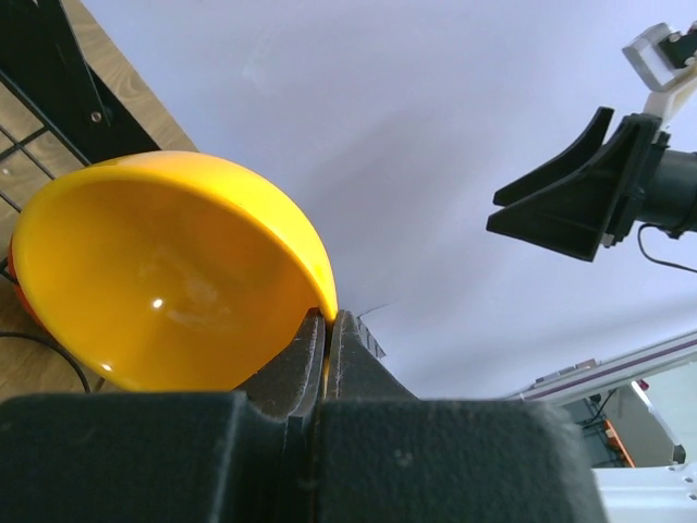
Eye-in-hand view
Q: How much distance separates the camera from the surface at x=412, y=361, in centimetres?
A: 74.1
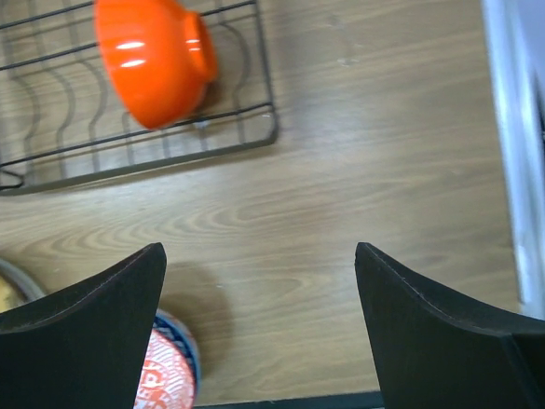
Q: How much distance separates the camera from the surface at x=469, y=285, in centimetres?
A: 33.8
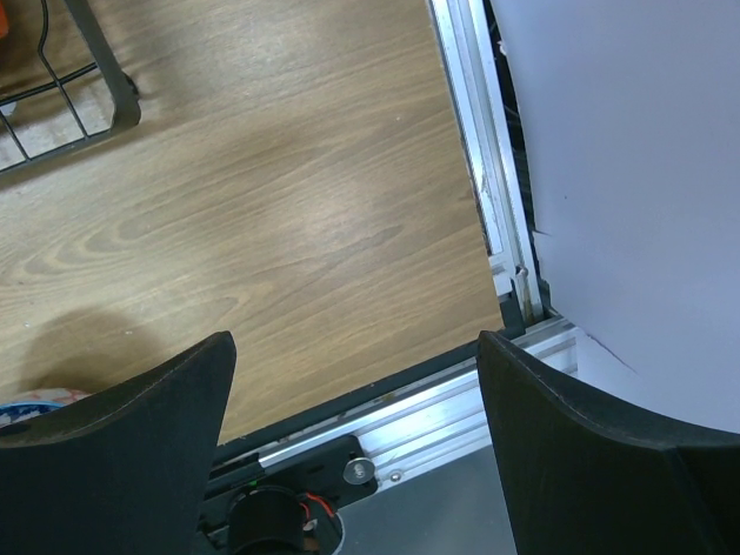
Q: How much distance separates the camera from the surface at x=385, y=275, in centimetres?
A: 36.6
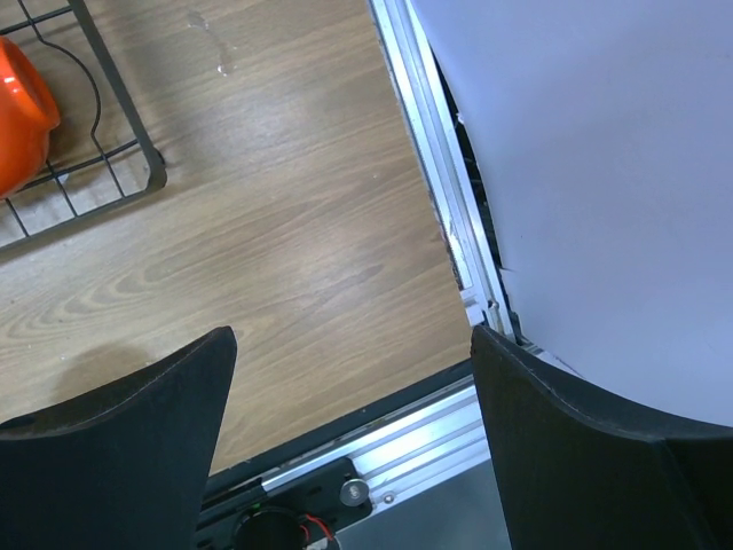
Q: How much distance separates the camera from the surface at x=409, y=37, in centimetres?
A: 39.1
